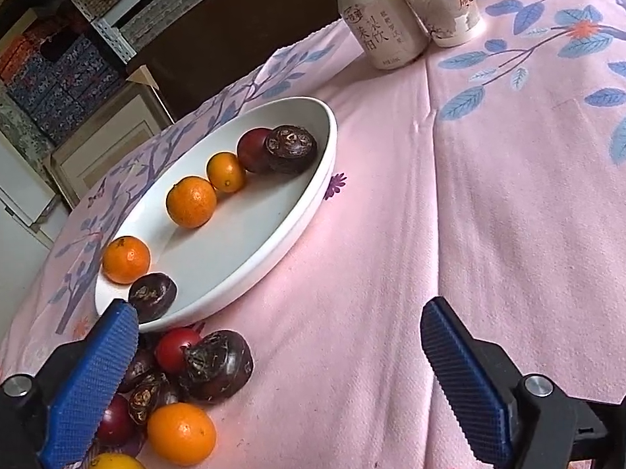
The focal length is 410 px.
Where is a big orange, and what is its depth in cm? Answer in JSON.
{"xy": [192, 198], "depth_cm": 34.2}
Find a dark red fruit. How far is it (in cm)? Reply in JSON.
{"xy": [170, 341], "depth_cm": 23.5}
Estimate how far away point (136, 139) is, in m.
1.35
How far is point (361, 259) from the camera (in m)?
0.23
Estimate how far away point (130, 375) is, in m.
0.23
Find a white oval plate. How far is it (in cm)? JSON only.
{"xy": [217, 261], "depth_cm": 30.2}
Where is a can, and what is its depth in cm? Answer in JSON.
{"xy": [371, 4], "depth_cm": 33.1}
